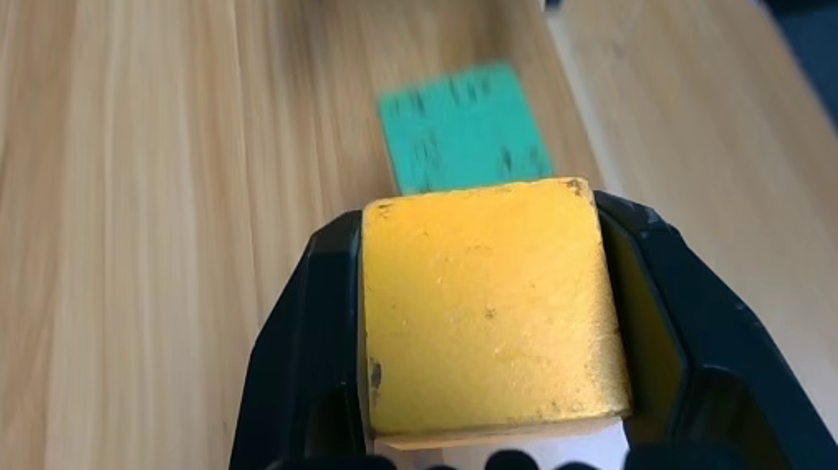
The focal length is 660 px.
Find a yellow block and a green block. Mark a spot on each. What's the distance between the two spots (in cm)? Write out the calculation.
Yellow block: pixel (491, 320), depth ≈ 10.8 cm
Green block: pixel (461, 131), depth ≈ 17.9 cm
Difference across the image ≈ 3.9 cm
Depth difference = 17.9 - 10.8 = 7.1 cm
Total distance = sqrt(difference across the image^2 + depth difference^2) = sqrt(3.9^2 + 7.1^2) = 8.1 cm
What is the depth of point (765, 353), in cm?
8.1
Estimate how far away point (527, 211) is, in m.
0.116
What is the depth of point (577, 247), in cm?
11.1
